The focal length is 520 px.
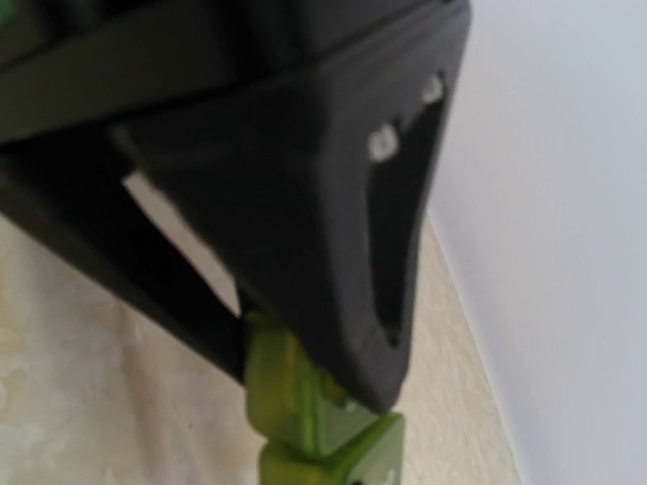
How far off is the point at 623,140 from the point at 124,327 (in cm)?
50.1

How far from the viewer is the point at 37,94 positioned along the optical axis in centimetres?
5.1

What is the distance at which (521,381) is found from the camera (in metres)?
0.546

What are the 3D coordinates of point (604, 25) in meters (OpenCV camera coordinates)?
(0.306, -0.232, 0.486)

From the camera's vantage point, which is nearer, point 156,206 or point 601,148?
point 156,206

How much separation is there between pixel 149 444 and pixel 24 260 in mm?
94

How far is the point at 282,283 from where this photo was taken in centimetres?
6.0

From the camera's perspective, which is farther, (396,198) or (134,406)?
(134,406)

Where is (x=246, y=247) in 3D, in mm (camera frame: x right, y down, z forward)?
(-8, 0, 55)

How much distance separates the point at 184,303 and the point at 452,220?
528mm

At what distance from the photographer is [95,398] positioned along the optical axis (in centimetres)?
19.7

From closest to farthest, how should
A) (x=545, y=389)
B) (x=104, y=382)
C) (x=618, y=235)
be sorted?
(x=104, y=382) < (x=618, y=235) < (x=545, y=389)

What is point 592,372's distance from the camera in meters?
0.502

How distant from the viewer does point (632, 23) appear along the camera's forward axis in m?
0.469

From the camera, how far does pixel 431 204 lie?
1.979 ft

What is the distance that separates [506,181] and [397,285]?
1.645 feet

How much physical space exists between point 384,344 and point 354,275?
31 millimetres

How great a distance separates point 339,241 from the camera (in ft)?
0.179

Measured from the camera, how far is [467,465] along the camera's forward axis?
16.79 inches

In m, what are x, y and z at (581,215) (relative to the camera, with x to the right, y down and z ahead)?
(0.278, -0.029, 0.508)

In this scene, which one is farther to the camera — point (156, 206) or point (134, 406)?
point (156, 206)

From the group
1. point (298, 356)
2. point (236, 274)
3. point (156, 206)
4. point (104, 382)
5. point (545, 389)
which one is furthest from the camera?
point (545, 389)

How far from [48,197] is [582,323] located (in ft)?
1.804
